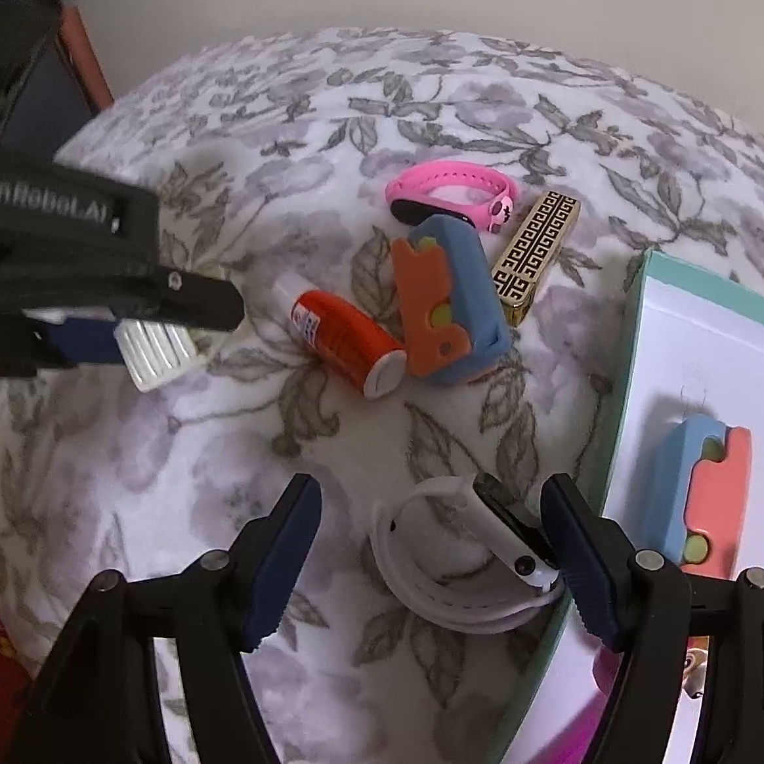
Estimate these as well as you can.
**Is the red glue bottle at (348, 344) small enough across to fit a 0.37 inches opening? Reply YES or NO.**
NO

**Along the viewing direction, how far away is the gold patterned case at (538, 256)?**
6.6 inches

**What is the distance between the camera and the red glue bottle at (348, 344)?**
5.7 inches

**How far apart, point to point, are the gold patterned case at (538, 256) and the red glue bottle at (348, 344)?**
3.5 inches

